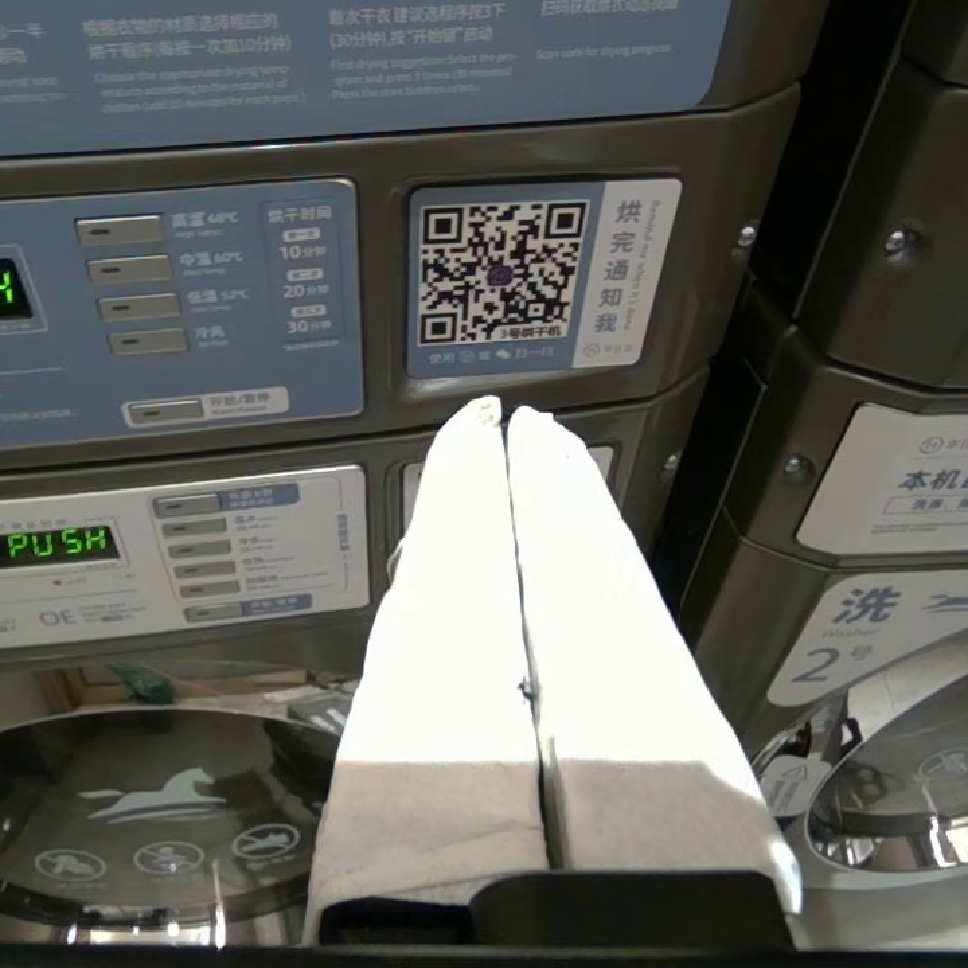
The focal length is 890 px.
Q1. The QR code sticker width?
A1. 6 cm

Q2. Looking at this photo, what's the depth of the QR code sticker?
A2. 33 cm

